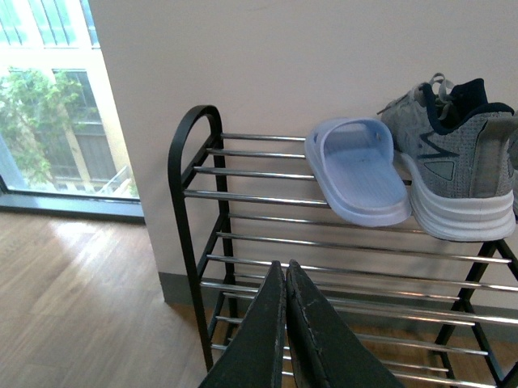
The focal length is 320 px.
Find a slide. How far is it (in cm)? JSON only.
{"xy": [356, 169], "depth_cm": 38.4}
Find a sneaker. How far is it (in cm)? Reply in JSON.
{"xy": [452, 162], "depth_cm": 26.2}
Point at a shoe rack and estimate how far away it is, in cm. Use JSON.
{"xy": [194, 195], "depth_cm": 38.2}
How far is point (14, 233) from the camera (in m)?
1.17
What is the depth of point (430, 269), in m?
0.66
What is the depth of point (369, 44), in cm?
45.5
